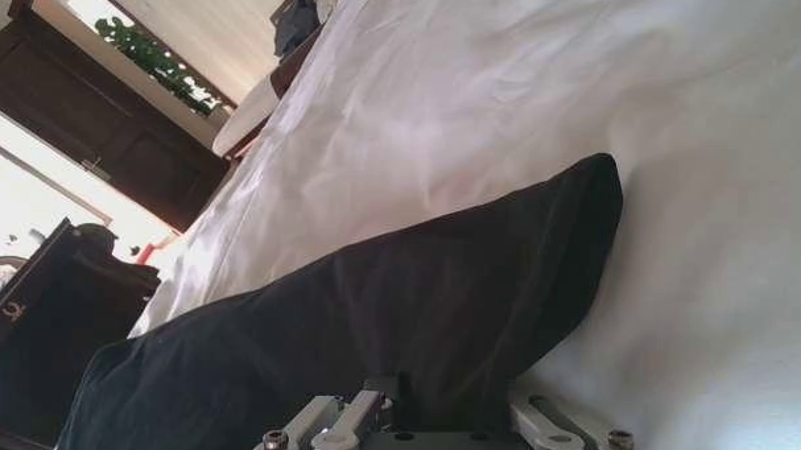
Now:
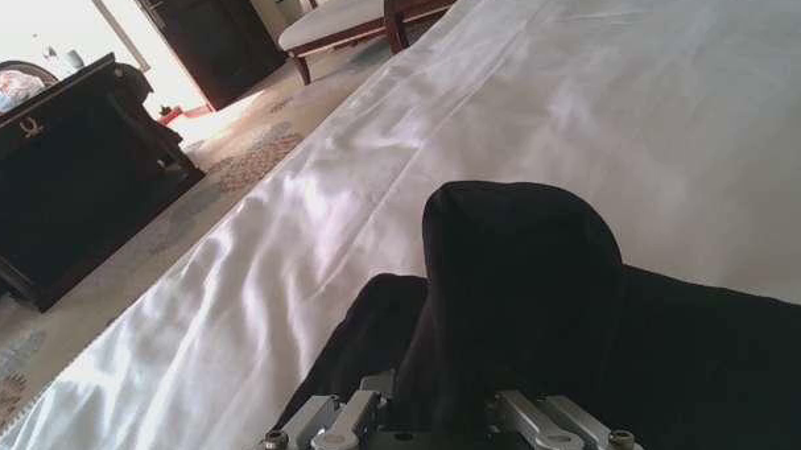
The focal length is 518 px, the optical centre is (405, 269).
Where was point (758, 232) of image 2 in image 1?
[451, 137]
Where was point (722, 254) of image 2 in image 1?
[432, 163]
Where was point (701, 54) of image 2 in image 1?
[431, 24]
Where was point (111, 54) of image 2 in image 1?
[65, 219]
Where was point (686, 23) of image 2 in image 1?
[428, 4]
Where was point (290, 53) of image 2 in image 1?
[227, 156]
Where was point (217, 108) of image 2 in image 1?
[182, 231]
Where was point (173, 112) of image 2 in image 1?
[145, 250]
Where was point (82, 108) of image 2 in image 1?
[55, 276]
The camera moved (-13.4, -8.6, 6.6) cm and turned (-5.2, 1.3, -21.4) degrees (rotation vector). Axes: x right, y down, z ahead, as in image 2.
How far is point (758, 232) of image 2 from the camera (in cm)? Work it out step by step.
Match in image 1: (451, 137)
Lens distortion: small
Corrected for the turn = (451, 137) rotated by (5.2, -1.3, 21.4) degrees = (495, 112)
Parallax in x = 495 - 758 = -263 px
Pixels from centre = 495 - 405 = 90 px
Depth = (focal length × move right - pixels from centre × move ahead) / parallax = (518 × (-13.4) - 90 × 6.6) / (-263) = (-6941.2 - 594) / (-263) = -7535.2 / (-263) = 28.7 cm
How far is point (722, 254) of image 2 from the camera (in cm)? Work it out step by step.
Match in image 1: (432, 163)
Lens distortion: small
Corrected for the turn = (432, 163) rotated by (5.2, -1.3, 21.4) degrees = (467, 130)
Parallax in x = 467 - 722 = -255 px
Pixels from centre = 467 - 405 = 62 px
Depth = (focal length × move right - pixels from centre × move ahead) / parallax = (518 × (-13.4) - 62 × 6.6) / (-255) = (-6941.2 - 409.2) / (-255) = -7350.4 / (-255) = 28.8 cm
